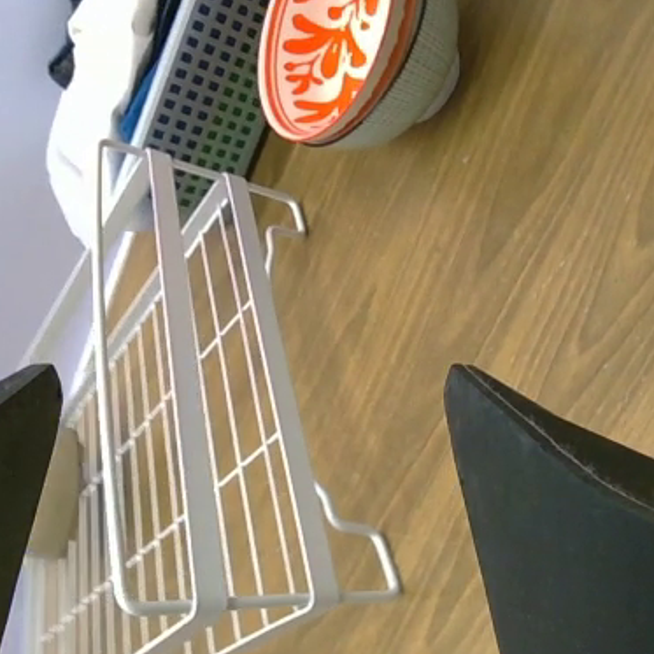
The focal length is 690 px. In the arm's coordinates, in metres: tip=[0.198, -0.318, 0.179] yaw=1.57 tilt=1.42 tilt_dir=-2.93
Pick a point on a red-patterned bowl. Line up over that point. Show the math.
Red-patterned bowl: pixel (335, 14)
Where the gripper would land: (650, 464)
Gap right in the image ≈ -0.088 m
Gap up in the image ≈ 0.254 m
Image right, in the arm's axes = (cos(yaw), sin(yaw)) = (cos(1.57), sin(1.57)) = (0.001, 1.000)
Image up, in the arm's axes = (-sin(yaw), cos(yaw)) = (-1.000, 0.001)
Move = gap right × image right + gap up × image up = -0.088 × (0.001, 1.000) + 0.254 × (-1.000, 0.001) = (-0.254, -0.088) m
Goal = tip + move = (0.198, -0.318) + (-0.254, -0.088) = (-0.056, -0.406) m
Length of the move = √((-0.254)² + (-0.088)²) = 0.269 m
Already lined up (within 0.02 m)? 0.269 ≥ 0.02, so no
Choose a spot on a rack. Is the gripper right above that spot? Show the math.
Rack: pixel (207, 519)
Where the gripper would land: (650, 464)
Gap right in the image ≈ -0.131 m
Gap up in the image ≈ -0.012 m
Image right, in the arm's axes = (cos(yaw), sin(yaw)) = (cos(1.57), sin(1.57)) = (0.001, 1.000)
Image up, in the arm's axes = (-sin(yaw), cos(yaw)) = (-1.000, 0.001)
Move = gap right × image right + gap up × image up = -0.131 × (0.001, 1.000) + (-0.012) × (-1.000, 0.001) = (0.012, -0.131) m
Goal = tip + move = (0.198, -0.318) + (0.012, -0.131) = (0.210, -0.449) m
Length of the move = √(0.012² + (-0.131)²) = 0.132 m
Lined up (within 0.02 m)? 0.132 ≥ 0.02, so no
